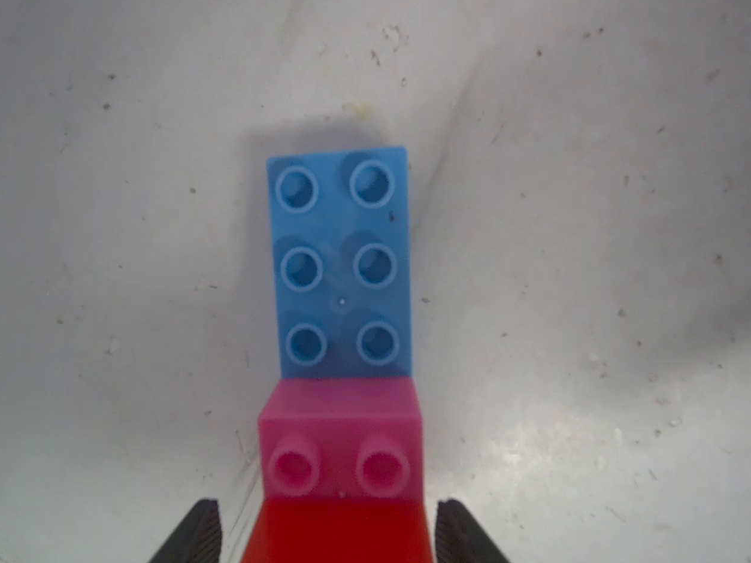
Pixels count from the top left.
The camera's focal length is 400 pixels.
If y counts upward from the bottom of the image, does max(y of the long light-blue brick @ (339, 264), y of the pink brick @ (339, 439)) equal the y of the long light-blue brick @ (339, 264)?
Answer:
yes
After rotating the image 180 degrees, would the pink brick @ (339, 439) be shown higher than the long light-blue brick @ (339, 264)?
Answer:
yes
